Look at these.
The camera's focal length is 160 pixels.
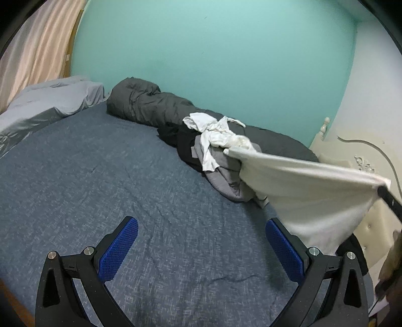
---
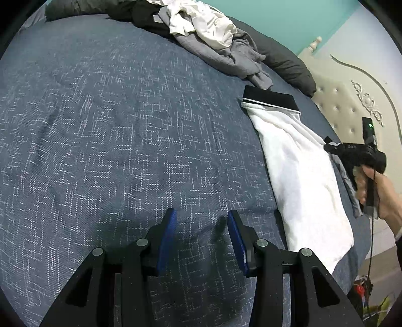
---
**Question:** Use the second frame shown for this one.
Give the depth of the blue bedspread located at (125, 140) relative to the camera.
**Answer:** The blue bedspread located at (125, 140) sits about 5.3 inches away.

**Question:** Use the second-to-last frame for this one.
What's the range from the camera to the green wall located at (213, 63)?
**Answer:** Looks like 39.0 inches.

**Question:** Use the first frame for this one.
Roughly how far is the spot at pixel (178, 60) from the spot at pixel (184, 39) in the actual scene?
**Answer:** Straight line: 7.9 inches.

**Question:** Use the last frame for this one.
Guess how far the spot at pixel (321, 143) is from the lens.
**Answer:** It's 10.5 inches away.

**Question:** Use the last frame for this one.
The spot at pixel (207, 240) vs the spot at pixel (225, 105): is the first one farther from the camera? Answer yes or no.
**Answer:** no

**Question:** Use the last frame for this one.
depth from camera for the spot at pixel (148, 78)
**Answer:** I'd estimate 7.4 inches.

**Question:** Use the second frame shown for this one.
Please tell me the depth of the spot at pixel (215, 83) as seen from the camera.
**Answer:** It's about 10.8 inches away.

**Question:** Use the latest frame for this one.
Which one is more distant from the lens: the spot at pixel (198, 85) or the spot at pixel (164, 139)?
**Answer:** The spot at pixel (198, 85) is the farther one.

